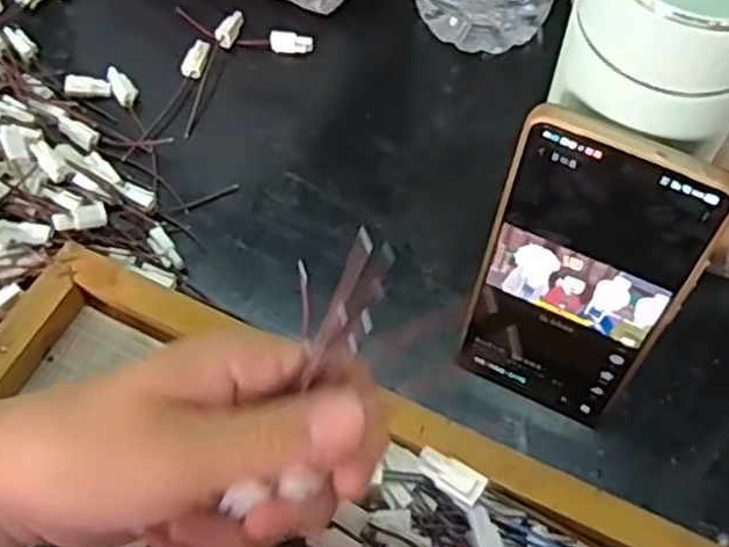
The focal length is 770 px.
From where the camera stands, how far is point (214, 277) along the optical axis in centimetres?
43.1

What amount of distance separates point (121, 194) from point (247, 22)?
0.495 ft

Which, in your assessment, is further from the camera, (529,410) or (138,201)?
(138,201)

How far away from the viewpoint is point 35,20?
20.82 inches

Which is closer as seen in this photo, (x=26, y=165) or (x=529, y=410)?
(x=529, y=410)

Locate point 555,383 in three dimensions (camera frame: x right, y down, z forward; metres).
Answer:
(0.093, 0.053, 0.370)

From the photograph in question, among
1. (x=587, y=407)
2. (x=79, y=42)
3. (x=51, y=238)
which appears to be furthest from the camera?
(x=79, y=42)

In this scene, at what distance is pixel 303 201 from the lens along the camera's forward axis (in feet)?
1.470

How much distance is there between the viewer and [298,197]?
0.449 meters

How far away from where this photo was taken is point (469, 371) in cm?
39.4

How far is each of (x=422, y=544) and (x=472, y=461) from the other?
0.153ft

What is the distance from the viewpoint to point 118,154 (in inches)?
18.28

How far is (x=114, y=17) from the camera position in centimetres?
54.3

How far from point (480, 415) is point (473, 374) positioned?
0.074 ft

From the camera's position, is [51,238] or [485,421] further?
[51,238]

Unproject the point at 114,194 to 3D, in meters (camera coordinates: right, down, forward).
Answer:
(-0.140, -0.045, 0.447)

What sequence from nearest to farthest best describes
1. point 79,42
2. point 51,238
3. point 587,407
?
point 587,407 → point 51,238 → point 79,42

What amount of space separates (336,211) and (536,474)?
0.184 meters

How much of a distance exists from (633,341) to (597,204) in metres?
0.144

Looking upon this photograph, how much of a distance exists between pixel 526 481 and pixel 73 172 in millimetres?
301

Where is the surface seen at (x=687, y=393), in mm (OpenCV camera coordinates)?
(167, 62, 386)

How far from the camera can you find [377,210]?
17.50 inches

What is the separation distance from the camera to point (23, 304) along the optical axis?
1.318 feet
